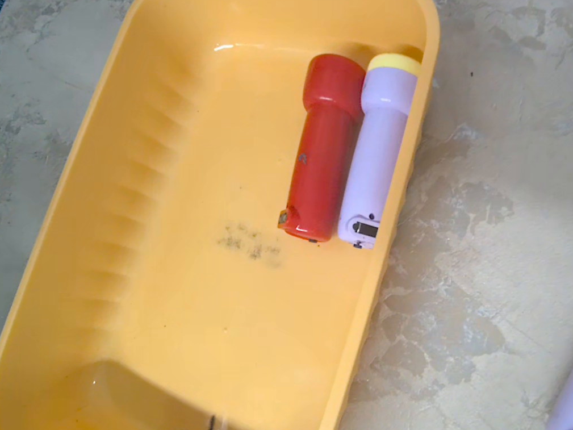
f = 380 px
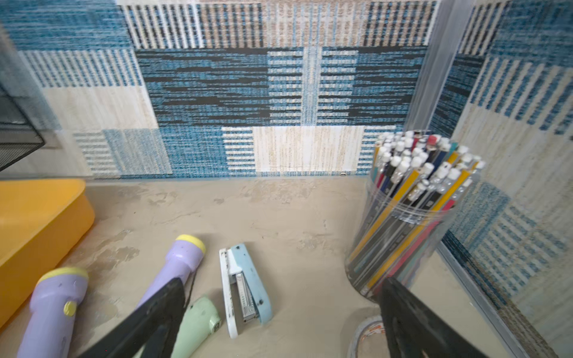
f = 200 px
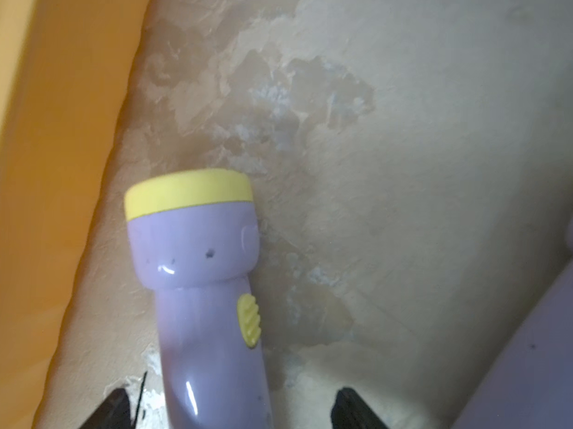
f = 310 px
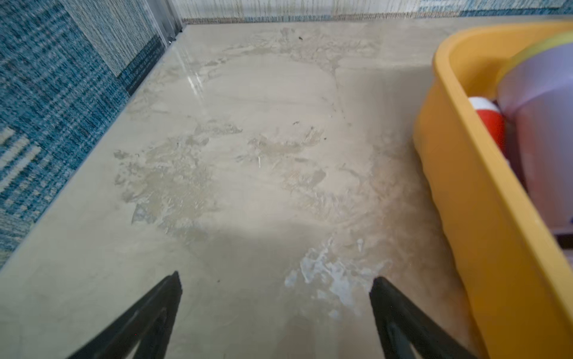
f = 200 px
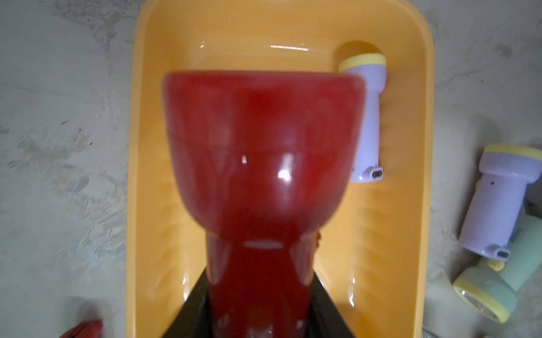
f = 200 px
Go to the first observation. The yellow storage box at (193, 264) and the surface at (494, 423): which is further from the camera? The yellow storage box at (193, 264)
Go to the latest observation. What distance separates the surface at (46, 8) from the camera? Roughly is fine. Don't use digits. Twenty centimetres
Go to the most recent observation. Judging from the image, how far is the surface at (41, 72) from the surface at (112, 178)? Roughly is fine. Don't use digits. Thirteen centimetres
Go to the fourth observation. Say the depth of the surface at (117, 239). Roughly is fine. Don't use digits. Sixteen centimetres
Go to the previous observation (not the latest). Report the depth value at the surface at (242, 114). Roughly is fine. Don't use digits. Twenty-three centimetres
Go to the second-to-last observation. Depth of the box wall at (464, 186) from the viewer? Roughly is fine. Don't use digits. Ten centimetres
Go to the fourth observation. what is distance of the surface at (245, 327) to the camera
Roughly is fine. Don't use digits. Twelve centimetres
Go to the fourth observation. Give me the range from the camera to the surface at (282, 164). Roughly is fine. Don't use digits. Nineteen centimetres
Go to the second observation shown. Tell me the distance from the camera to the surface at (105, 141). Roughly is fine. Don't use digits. Forty-seven centimetres
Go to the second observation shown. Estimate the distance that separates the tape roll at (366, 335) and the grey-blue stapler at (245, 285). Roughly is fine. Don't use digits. Fifteen centimetres
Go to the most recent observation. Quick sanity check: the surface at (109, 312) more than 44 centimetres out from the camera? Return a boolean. False
